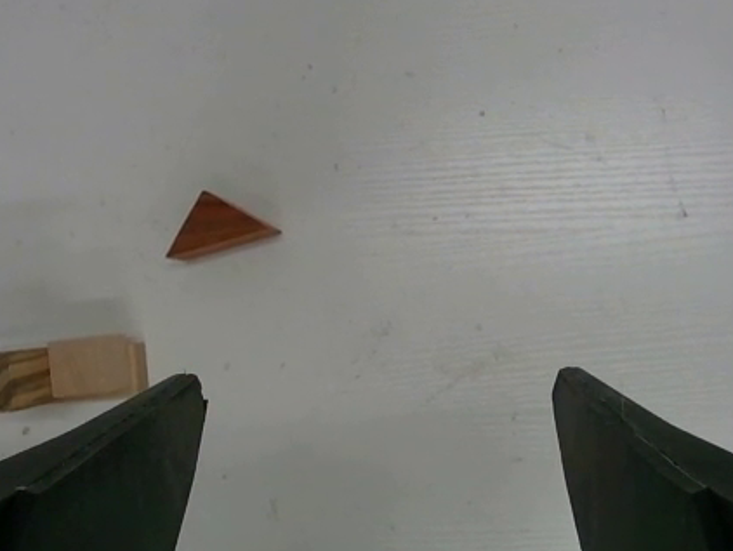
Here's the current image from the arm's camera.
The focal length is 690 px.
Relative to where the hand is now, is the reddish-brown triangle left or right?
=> It's left for the reddish-brown triangle.
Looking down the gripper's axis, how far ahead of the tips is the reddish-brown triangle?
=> Roughly 18.1 cm ahead of the tips.
